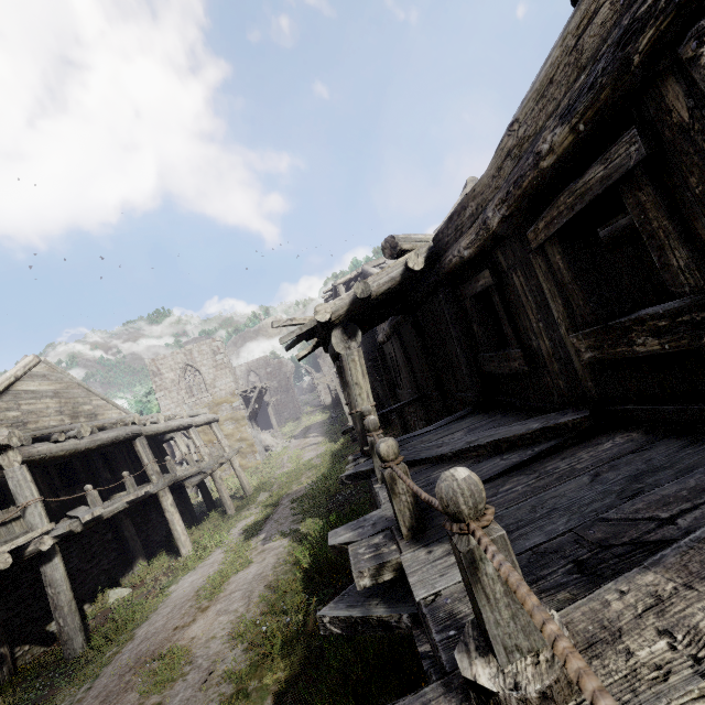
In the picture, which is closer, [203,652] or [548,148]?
[548,148]

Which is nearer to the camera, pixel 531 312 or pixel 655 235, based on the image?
pixel 655 235

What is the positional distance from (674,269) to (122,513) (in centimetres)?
1652

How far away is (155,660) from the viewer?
609cm

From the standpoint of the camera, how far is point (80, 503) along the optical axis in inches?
478

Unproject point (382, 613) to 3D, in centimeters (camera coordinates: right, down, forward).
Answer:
(21, 181, 245)

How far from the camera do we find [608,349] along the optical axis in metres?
2.97

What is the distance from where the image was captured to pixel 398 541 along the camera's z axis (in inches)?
109

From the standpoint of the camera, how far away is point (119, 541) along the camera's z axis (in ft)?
42.0

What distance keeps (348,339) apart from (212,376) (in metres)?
26.0

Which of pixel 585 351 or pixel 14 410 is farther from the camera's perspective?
pixel 14 410

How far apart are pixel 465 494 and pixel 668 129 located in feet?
8.24

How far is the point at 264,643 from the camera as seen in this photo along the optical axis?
209 inches

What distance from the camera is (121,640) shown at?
722cm

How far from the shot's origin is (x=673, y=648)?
1186 millimetres

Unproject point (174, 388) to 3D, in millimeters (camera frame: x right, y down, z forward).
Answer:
(-14581, 2934, 28891)

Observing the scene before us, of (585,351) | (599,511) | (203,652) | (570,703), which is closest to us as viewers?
(570,703)

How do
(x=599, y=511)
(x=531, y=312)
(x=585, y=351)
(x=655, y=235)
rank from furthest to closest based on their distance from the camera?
(x=531, y=312) > (x=585, y=351) > (x=655, y=235) > (x=599, y=511)

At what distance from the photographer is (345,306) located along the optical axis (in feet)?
20.4

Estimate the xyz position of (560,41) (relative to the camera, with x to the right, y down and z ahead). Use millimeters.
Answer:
(1559, -2336, 2646)

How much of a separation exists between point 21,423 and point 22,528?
11.9ft

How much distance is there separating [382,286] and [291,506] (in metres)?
10.2

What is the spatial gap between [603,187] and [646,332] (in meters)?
1.09
